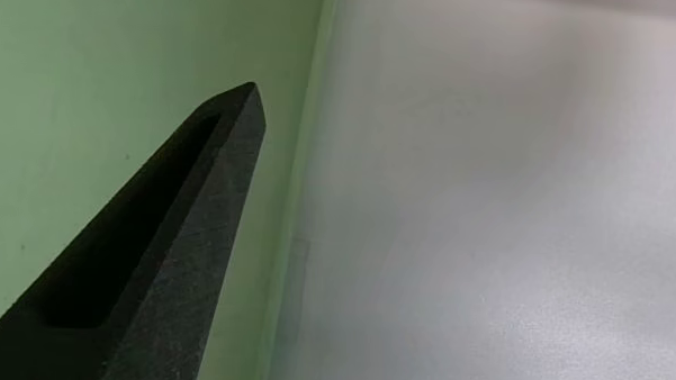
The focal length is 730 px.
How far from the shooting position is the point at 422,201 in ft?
0.74

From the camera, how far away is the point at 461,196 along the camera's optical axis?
0.732ft

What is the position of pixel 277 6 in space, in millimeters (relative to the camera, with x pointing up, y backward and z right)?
(58, -233, -18)

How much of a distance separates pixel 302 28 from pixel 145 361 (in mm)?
168

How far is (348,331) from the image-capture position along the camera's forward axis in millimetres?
227

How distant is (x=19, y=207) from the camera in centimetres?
24.2

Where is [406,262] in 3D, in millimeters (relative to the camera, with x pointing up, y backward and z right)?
(-22, -225, 22)

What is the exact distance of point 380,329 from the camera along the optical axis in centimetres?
22.5

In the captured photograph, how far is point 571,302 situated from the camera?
0.22 meters

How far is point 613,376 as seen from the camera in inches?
8.42

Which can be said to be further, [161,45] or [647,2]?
[161,45]

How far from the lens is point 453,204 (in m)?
0.22

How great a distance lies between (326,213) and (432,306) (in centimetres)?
4.3

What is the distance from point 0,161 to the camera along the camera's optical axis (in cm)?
24.3

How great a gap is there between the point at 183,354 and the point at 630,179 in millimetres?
167

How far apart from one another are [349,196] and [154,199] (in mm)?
139

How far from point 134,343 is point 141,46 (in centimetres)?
17.8

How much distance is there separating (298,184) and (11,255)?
88 millimetres

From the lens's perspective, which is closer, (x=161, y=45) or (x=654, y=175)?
(x=654, y=175)

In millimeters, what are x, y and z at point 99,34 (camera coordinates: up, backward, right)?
(49, -241, -72)
